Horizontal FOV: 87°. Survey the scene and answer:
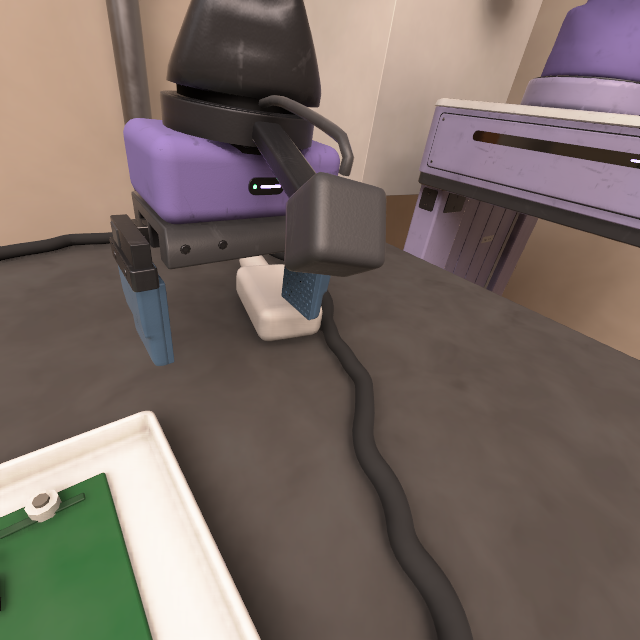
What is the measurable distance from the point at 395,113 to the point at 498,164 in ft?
1.241

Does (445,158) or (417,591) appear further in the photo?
(445,158)

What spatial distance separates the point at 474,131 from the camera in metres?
0.579

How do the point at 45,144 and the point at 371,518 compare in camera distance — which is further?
the point at 45,144

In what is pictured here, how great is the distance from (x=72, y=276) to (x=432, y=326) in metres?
0.383

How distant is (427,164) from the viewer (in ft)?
2.176

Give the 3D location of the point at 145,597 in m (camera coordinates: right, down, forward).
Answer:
(-0.071, 0.112, 0.135)

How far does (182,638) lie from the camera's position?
0.414 feet

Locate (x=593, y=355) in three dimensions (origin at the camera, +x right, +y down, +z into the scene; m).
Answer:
(0.290, 0.038, 0.354)

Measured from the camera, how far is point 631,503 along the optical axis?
208 millimetres

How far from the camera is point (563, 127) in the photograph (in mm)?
487

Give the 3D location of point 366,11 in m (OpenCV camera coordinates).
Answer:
(0.103, -0.682, 0.738)

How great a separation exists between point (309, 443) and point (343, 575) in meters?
0.073

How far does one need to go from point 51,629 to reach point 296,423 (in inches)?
5.48

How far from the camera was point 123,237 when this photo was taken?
0.149 meters

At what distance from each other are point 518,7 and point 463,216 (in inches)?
24.55

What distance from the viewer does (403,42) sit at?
740 mm

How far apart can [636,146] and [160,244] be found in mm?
590

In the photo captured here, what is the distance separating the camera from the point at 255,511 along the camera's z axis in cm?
17.4

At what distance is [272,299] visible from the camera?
292mm

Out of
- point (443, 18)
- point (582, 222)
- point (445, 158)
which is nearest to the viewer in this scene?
point (582, 222)

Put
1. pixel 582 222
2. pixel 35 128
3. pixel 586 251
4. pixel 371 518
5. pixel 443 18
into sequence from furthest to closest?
pixel 586 251 > pixel 35 128 > pixel 443 18 > pixel 582 222 > pixel 371 518

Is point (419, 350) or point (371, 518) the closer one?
point (371, 518)
